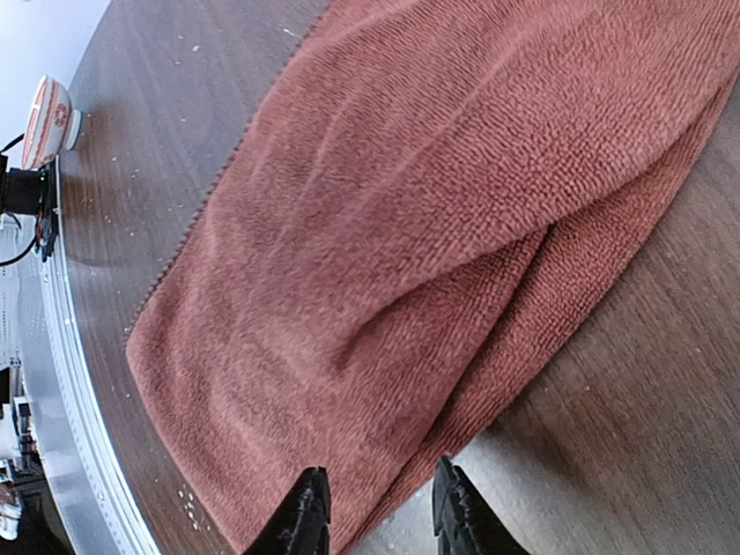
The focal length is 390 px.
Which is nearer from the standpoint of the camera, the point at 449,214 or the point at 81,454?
the point at 449,214

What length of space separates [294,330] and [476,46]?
0.337ft

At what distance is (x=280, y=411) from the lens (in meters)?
0.135

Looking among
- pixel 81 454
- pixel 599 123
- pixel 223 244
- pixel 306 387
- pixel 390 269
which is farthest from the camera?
pixel 81 454

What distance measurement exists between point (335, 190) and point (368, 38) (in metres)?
0.057

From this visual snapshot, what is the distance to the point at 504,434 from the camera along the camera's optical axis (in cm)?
10.5

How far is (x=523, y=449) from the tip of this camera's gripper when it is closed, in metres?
0.043

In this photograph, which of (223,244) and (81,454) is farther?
(81,454)

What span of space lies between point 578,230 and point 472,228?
3.0cm

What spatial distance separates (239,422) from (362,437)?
0.215 feet

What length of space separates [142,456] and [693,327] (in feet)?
1.036

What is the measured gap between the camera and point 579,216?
88 mm

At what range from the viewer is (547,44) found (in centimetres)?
8.0

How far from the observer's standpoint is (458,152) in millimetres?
86

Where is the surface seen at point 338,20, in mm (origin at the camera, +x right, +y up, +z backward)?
(-15, 104, -137)

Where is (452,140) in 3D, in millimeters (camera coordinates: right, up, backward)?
(18, 32, -87)

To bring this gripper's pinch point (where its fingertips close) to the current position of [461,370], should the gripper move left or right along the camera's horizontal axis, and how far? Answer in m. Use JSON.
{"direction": "right", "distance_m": 0.021}

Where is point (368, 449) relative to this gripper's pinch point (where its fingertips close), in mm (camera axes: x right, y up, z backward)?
(-4, 3, -16)

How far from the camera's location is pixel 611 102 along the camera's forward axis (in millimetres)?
71

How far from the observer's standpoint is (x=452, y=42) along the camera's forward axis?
106 millimetres

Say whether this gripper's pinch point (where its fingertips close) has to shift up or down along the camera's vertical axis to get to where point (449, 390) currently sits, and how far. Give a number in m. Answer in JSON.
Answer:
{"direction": "up", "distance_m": 0.024}

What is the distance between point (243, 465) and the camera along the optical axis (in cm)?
14.9

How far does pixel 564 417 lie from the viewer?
96 millimetres

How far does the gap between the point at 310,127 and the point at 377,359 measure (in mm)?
84

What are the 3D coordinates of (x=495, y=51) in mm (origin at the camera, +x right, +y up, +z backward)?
(35, 65, -97)

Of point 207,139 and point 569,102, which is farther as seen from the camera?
point 207,139

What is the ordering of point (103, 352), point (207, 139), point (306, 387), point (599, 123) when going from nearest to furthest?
point (599, 123)
point (306, 387)
point (207, 139)
point (103, 352)
